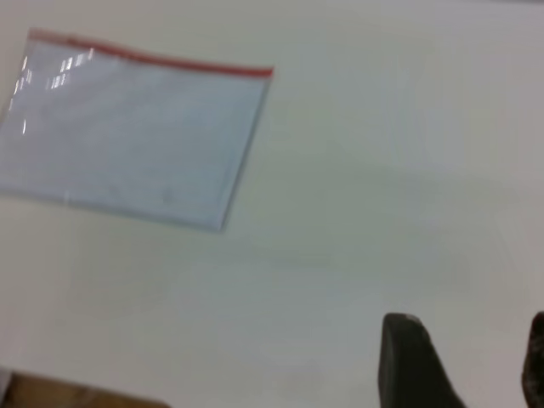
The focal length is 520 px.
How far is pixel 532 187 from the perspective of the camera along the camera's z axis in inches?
21.08

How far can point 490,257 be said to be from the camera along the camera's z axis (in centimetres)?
50.5

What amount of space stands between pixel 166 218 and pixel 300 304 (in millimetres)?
171

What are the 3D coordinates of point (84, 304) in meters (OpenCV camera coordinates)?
(-0.181, 0.096, 0.516)

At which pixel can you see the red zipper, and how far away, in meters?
(157,59), 0.653 meters

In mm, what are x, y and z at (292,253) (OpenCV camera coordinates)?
(26, 46, 524)

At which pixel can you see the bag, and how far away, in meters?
(136,127), 0.613 meters

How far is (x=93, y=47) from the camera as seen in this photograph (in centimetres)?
67.0

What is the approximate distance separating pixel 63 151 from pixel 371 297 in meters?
0.385

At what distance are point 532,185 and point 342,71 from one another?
0.810 ft

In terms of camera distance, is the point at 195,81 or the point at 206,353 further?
the point at 195,81

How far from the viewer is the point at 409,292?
1.626 ft

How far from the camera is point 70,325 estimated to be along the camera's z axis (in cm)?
50.8

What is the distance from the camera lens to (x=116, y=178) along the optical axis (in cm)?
58.2

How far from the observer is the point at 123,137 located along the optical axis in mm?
608

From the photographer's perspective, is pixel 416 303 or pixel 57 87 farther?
pixel 57 87

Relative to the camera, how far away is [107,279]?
527mm

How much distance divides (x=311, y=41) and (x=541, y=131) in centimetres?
28.7
